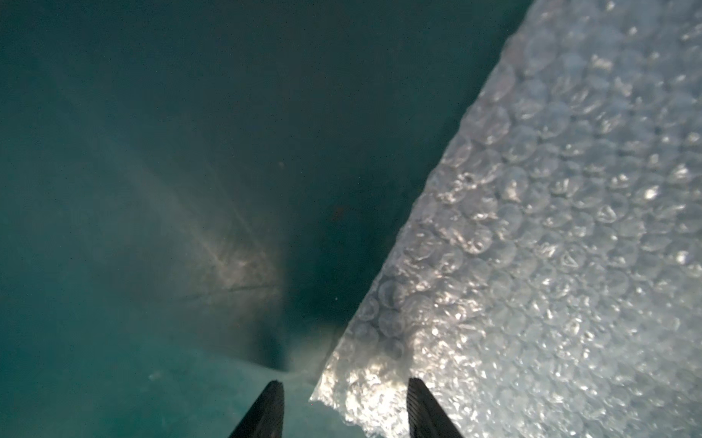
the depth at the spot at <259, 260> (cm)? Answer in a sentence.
The estimated depth of the spot at <259, 260> from the camera is 8.9cm.

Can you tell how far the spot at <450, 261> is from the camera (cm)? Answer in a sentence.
Along the camera's viewing axis, the spot at <450, 261> is 9.0cm out.

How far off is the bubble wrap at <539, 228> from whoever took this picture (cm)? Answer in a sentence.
The bubble wrap at <539, 228> has a depth from the camera of 8.5cm.

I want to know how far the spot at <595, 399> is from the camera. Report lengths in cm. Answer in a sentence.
The spot at <595, 399> is at a depth of 10.5cm.

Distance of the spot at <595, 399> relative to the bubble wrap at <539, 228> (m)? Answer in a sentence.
The direct distance between the bubble wrap at <539, 228> and the spot at <595, 399> works out to 0.080m.

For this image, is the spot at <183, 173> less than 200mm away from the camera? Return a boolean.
True

